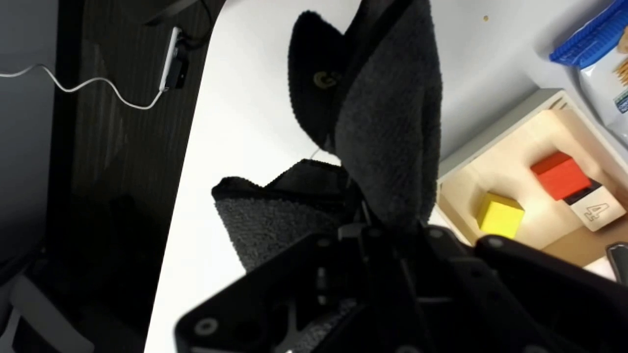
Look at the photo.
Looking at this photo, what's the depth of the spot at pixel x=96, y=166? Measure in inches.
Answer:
Maybe 60.8 inches.
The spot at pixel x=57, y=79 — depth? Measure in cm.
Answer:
Somewhere near 140.5 centimeters.
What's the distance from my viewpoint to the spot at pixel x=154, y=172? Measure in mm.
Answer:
Estimated at 1460 millimeters.
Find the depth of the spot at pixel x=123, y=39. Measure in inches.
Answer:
Maybe 53.2 inches.
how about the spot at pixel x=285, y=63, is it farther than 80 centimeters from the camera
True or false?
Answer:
False
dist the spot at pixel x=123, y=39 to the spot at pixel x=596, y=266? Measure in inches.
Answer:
approx 60.7 inches
